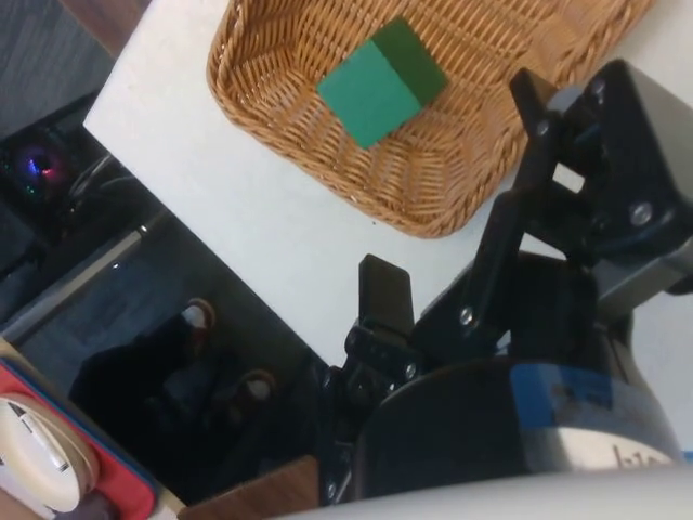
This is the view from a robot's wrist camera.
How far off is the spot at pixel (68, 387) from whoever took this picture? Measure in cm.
Approx. 258.9 centimetres

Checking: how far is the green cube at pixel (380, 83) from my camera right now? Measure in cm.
Approx. 37.6 centimetres

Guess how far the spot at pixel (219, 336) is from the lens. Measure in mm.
Approx. 2019 millimetres

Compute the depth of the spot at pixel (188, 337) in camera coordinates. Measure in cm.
Approx. 196.4 centimetres

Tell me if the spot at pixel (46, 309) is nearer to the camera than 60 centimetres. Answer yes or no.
No

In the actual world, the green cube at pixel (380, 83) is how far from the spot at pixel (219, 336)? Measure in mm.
Approx. 1721 millimetres

